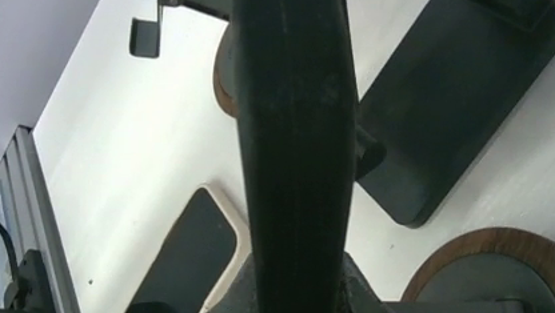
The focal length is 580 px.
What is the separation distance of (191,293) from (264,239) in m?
0.287

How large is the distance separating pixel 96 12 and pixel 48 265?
0.884ft

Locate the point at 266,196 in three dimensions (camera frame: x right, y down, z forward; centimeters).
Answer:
(-0.1, 0.5, 6.8)

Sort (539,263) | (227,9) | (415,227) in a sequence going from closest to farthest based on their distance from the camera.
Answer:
(539,263), (415,227), (227,9)

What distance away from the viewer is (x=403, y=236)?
0.846ft

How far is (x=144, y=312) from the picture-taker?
37.9 cm

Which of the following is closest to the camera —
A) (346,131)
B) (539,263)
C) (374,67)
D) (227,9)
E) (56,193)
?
(346,131)

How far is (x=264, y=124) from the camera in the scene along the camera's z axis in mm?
64

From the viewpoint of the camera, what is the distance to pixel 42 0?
0.660 meters

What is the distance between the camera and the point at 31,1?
25.88 inches

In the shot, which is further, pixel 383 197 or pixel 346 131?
pixel 383 197

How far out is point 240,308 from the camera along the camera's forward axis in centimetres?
10.0

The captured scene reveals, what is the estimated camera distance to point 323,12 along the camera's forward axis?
0.219 ft

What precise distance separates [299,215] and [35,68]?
2.294ft

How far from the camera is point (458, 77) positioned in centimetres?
25.4

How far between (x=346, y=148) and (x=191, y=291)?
299mm

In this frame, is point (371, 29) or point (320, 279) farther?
point (371, 29)

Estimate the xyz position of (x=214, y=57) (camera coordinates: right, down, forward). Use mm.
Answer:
(-45, -70, 425)

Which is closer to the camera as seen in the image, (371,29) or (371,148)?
(371,148)

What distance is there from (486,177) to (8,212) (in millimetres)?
576

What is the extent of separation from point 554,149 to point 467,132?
3.7cm

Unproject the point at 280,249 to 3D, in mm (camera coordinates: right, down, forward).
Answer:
(1, 12, 74)

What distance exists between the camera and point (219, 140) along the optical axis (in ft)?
1.278
